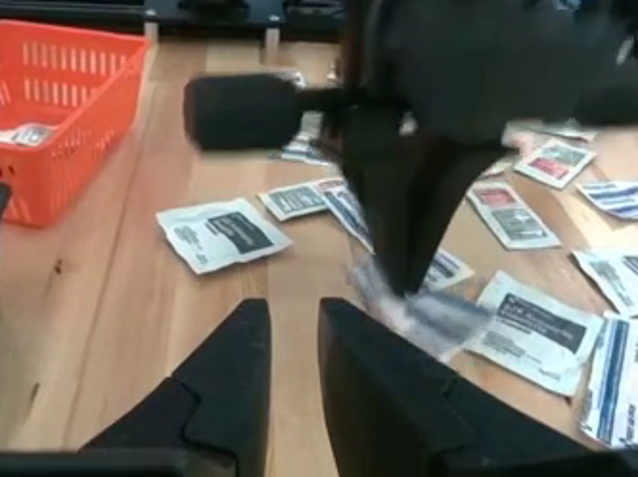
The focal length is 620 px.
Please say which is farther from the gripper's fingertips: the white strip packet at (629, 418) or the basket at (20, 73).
The basket
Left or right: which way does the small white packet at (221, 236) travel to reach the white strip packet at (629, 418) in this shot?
Right
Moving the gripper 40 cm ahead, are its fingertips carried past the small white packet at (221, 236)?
Yes
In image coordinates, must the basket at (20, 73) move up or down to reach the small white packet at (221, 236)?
Down
